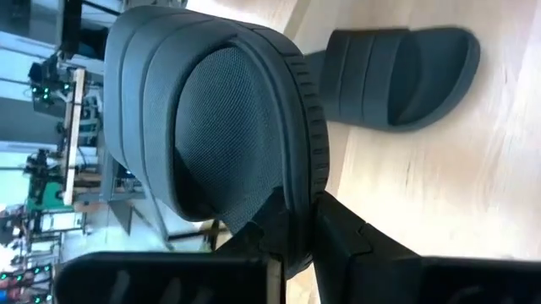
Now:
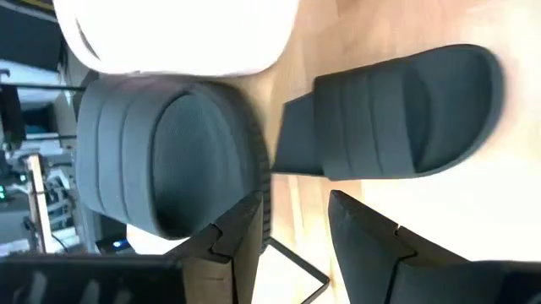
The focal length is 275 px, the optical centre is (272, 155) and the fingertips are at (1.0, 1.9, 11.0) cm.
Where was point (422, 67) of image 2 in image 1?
[420, 43]
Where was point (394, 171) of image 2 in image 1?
[372, 119]
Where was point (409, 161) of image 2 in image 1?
[385, 116]
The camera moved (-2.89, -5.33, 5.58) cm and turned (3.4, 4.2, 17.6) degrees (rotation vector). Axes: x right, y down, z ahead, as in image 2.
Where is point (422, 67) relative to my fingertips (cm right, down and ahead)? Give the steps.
In image 1: (420, 43)
Lens distortion: small
Corrected for the turn = (420, 43) rotated by (-3.4, -4.2, -17.6) degrees = (356, 30)
Disparity in x = 356 - 422 = -66 px
Pixels from centre = 356 - 272 = 84 px
Depth = (focal length × move right - pixels from centre × move ahead) / disparity = (275 × (-2.89) - 84 × 5.58) / (-66) = (-794.75 - 468.72) / (-66) = -1263.47 / (-66) = 19.1 cm
Right of the camera = (x - centre x) × depth / focal length = (422 - 272) × 19.1 / 275 = 10.4 cm
Down from the camera = (y - centre y) × depth / focal length = (67 - 155) × 19.1 / 275 = -6.1 cm
Offset = (right, down, depth) - fingertips = (10.4, -6.1, 19.1) - (1.0, 1.9, 11.0) = (9.4, -8.0, 8.1) cm
Is that point where the fingertips would close? no
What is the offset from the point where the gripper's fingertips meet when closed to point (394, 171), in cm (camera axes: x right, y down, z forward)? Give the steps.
In image 1: (372, 119)
Lens distortion: small
Corrected for the turn = (372, 119) rotated by (-3.4, -4.2, -17.6) degrees = (337, 111)
Disparity in y = 111 - 171 = -60 px
Pixels from centre = 111 - 155 = -44 px
Depth = (focal length × move down - pixels from centre × move ahead) / disparity = (275 × (-5.33) - (-44) × 5.58) / (-60) = (-1465.75 - (-245.52)) / (-60) = -1220.23 / (-60) = 20.3 cm
Right of the camera = (x - centre x) × depth / focal length = (394 - 272) × 20.3 / 275 = 9.0 cm
Down from the camera = (y - centre y) × depth / focal length = (171 - 155) × 20.3 / 275 = 1.2 cm
Offset = (right, down, depth) - fingertips = (9.0, 1.2, 20.3) - (1.0, 1.9, 11.0) = (8.0, -0.7, 9.3) cm
Is that point where the fingertips would close? no
